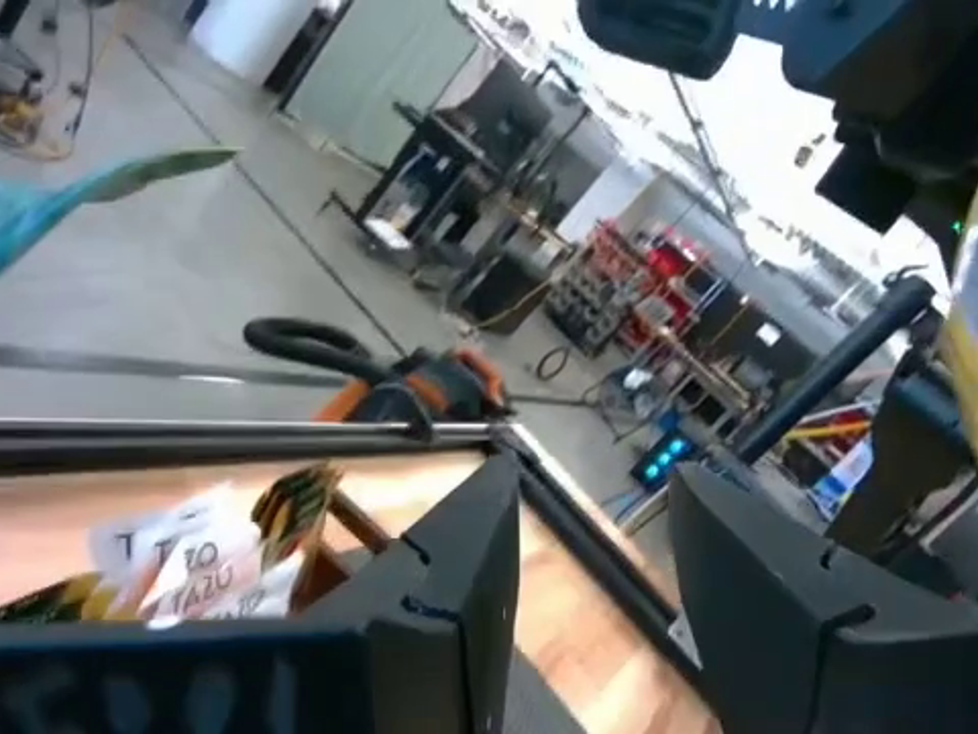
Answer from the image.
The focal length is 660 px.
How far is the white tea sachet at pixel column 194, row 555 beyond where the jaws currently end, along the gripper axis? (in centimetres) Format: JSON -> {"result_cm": 12.7}
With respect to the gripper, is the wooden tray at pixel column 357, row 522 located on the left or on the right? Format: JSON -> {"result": "left"}
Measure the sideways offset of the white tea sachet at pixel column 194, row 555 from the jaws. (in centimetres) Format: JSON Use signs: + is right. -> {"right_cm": -15.2}
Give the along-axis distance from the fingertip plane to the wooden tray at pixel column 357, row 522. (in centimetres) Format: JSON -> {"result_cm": 23.1}
